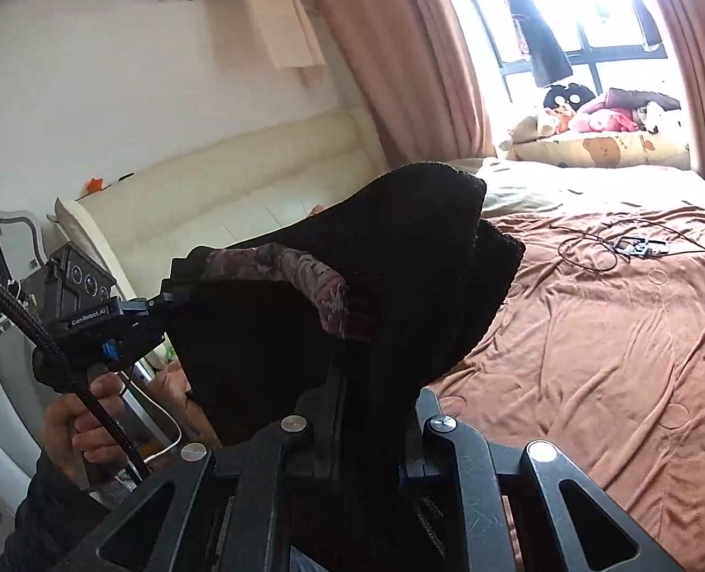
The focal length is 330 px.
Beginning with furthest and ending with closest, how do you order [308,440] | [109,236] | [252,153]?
1. [252,153]
2. [109,236]
3. [308,440]

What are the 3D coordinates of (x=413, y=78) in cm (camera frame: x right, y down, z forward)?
(32.8, -115.5, 158.3)

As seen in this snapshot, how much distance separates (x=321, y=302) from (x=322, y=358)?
1.55 inches

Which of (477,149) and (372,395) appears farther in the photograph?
(477,149)

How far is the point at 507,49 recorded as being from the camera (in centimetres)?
145.2

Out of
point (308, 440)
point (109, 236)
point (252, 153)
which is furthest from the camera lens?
point (252, 153)

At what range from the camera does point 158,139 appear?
3.448ft

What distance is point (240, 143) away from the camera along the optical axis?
132.4 cm

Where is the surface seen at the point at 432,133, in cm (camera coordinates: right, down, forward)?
(43.9, -84.5, 168.2)

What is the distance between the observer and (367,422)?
8.9 cm

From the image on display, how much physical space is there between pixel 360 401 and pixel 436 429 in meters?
0.025

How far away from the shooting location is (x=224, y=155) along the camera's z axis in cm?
127.1

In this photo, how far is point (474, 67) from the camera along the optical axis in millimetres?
1346

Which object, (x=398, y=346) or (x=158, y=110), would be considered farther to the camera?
(x=158, y=110)

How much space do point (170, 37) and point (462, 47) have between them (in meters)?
1.405

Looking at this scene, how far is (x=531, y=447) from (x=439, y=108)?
1863mm

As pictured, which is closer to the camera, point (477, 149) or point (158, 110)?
point (158, 110)

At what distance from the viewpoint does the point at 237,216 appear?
1.288m

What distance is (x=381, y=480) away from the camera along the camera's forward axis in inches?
3.32

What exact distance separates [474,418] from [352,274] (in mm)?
402

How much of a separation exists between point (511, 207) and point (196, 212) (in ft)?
3.670

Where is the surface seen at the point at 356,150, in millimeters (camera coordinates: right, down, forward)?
(16, -773, 1801)

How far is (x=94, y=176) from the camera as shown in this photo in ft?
2.911
